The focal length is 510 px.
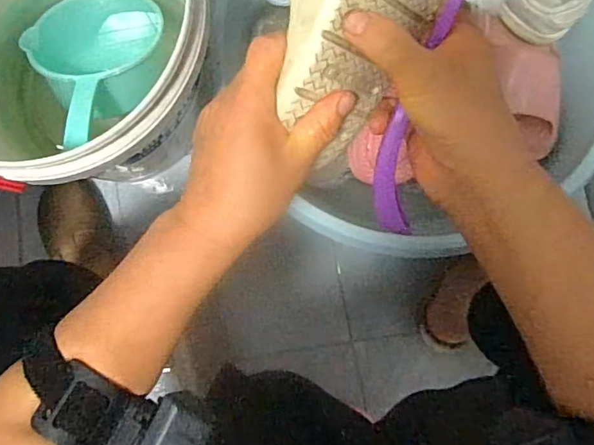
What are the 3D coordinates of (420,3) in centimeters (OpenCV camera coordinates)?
(7.0, -12.8, 29.6)

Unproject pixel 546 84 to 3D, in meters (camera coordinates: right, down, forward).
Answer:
(0.274, -0.161, 0.612)

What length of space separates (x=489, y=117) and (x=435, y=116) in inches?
0.94

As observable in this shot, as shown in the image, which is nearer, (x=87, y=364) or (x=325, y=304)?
(x=87, y=364)

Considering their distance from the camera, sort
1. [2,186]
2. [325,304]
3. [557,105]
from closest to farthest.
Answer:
1. [2,186]
2. [557,105]
3. [325,304]

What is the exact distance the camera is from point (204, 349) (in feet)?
2.389

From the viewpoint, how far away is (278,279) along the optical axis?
756 mm

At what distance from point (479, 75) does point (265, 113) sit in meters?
0.107

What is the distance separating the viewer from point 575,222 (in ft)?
0.871

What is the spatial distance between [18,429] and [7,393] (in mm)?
19

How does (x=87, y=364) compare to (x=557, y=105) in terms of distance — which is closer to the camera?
(x=87, y=364)

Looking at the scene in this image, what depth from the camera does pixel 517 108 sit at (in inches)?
24.41

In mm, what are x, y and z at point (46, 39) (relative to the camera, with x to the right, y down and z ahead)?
(-338, -246, 617)

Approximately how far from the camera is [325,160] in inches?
13.13

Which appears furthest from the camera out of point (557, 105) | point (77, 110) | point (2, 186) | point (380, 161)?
point (557, 105)

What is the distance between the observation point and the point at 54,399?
0.811 ft

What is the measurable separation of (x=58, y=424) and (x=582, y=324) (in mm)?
249

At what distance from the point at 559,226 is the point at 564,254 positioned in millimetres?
13

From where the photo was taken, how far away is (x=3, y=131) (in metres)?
0.587

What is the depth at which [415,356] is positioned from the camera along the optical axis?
0.737m

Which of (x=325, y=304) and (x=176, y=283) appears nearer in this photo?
(x=176, y=283)

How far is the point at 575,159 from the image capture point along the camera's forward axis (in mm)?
621

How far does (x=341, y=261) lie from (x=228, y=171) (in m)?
0.498
